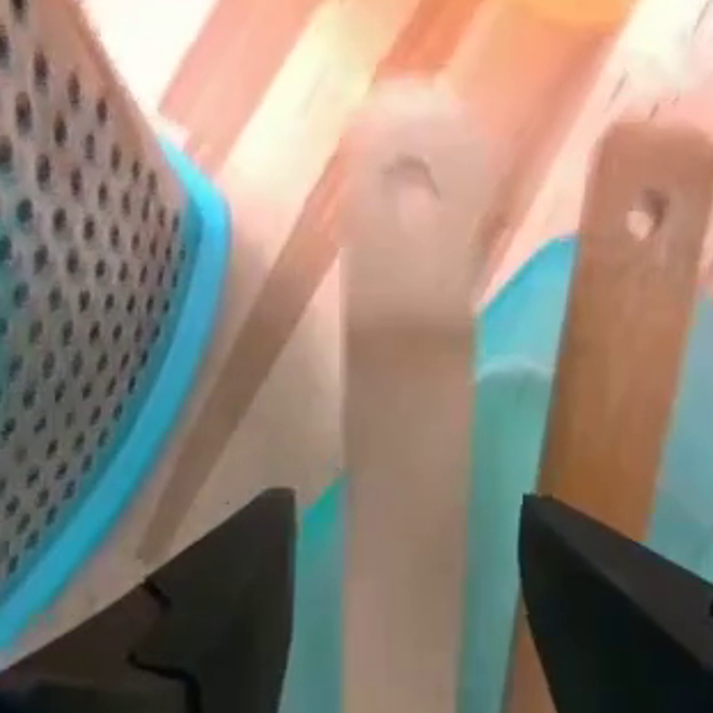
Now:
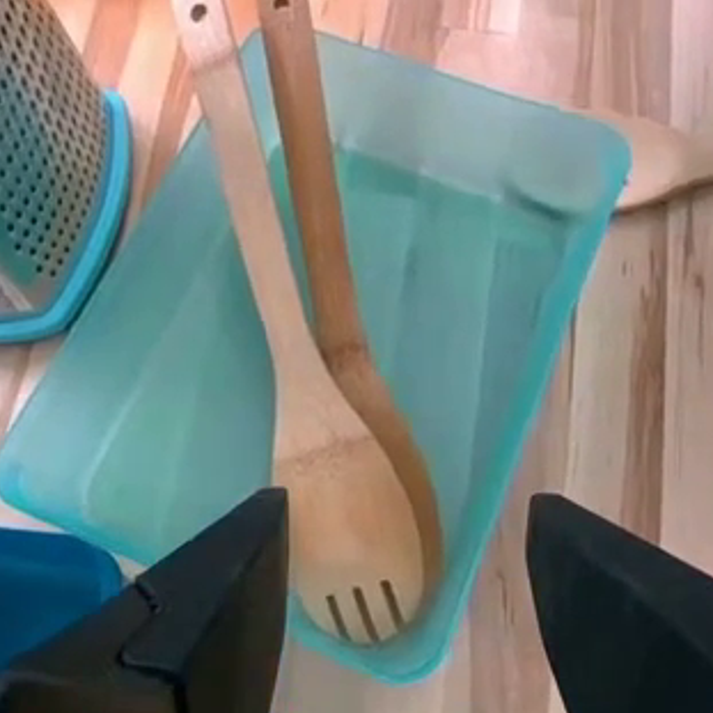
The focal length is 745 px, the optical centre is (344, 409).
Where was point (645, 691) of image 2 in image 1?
on the gripper
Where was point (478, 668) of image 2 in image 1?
out of view
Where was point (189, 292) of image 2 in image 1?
hidden
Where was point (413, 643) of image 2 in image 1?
out of view
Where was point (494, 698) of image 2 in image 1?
out of view
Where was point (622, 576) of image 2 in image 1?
on the gripper
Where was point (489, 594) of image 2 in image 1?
out of view
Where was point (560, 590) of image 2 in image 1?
on the gripper
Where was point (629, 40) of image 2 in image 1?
out of view
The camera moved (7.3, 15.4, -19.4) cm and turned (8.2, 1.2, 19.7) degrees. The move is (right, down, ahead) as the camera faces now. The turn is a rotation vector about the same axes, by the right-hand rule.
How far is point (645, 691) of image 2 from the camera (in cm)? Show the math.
In image 1: it moves with the camera, so can't triangulate
Depth ≈ 7.3 cm
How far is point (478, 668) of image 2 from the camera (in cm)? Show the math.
In image 1: out of view, so can't triangulate
Depth ≈ 32.0 cm
